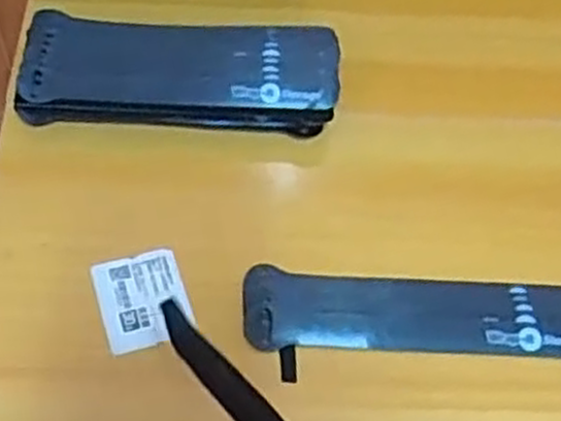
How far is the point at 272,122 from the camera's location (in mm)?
537

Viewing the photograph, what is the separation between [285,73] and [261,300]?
15.3cm

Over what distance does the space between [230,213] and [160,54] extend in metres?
0.12

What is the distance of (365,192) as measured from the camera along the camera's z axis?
0.52m

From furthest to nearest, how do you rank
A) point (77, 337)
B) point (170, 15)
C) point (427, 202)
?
point (170, 15)
point (427, 202)
point (77, 337)

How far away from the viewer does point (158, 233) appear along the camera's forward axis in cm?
49.3

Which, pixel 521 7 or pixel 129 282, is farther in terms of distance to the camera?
pixel 521 7

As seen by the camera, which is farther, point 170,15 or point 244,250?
point 170,15

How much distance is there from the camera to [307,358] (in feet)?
1.49

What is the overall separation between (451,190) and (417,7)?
7.41 inches

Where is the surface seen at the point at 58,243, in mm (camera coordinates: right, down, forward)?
(-132, 19, 481)

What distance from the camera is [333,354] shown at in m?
0.46

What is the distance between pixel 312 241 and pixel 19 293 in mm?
175

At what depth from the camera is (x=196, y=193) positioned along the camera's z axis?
1.654 feet

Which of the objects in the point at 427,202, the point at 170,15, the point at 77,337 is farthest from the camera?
the point at 170,15

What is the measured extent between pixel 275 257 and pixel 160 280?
0.07 m

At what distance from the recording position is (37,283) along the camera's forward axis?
0.47 m

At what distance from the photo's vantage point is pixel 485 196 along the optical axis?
0.52 m

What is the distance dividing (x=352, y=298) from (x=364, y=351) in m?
0.03

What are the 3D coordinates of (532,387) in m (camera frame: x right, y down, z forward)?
(0.137, 0.097, 0.457)

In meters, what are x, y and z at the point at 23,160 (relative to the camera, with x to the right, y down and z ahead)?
(-0.161, -0.031, 0.506)

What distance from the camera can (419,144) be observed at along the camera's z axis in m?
0.54

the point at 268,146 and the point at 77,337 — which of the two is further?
the point at 268,146
